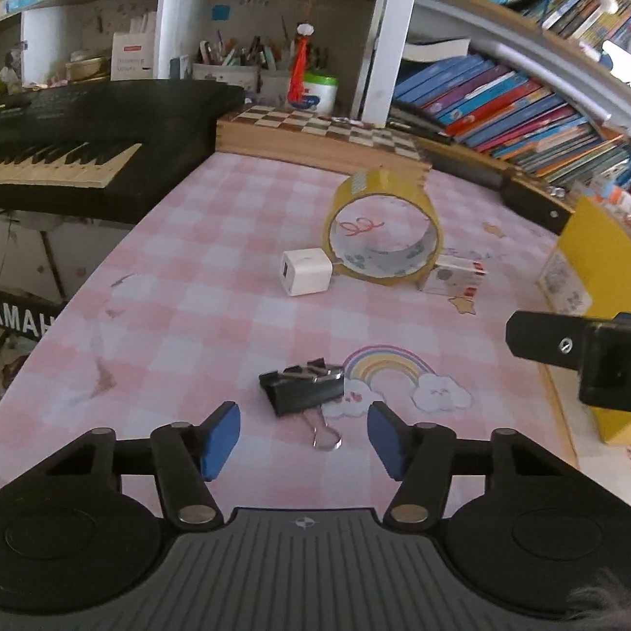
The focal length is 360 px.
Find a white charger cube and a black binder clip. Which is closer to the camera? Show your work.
White charger cube: at (307, 271), depth ≈ 24.8 cm
Black binder clip: at (302, 389), depth ≈ 18.7 cm
Comparison: 18.7 < 24.8
Closer: black binder clip
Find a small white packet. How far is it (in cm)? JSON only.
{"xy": [455, 278], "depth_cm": 28.3}
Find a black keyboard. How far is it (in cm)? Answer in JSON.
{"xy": [49, 141], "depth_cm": 39.9}
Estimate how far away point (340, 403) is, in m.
0.205
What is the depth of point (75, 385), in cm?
18.0
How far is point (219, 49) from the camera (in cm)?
59.8
